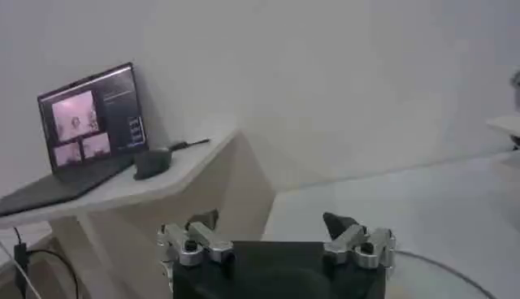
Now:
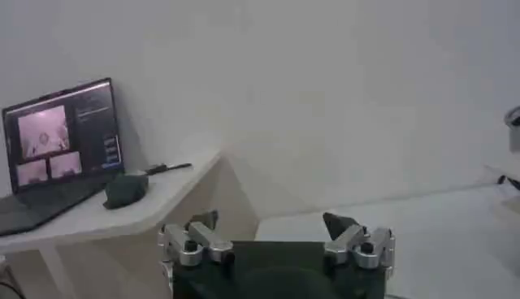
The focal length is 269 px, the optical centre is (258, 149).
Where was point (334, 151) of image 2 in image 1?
[346, 125]
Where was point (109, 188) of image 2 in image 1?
[137, 163]
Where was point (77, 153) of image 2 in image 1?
[105, 134]
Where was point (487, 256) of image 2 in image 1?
[493, 219]
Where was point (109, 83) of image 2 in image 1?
[130, 67]
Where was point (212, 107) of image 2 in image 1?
[227, 86]
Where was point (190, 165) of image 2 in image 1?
[208, 141]
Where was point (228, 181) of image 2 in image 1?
[245, 157]
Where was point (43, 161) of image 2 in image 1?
[76, 143]
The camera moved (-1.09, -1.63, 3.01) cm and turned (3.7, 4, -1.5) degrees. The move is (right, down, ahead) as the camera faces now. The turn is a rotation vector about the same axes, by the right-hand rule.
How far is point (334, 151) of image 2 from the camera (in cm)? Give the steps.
In image 1: (346, 125)
Lens distortion: small
Without the rotation = (346, 125) rotated by (-3.7, -4, 1.5) degrees = (326, 145)
Parallax in x = 326 - 334 = -8 px, too small to triangulate
Depth: about 63.6 cm
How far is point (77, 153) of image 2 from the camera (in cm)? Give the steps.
In image 1: (105, 134)
Lens distortion: small
Without the rotation = (105, 134) rotated by (-3.7, -4, 1.5) degrees = (80, 147)
Parallax in y = 147 - 153 = -6 px, too small to triangulate
Depth: about 67.1 cm
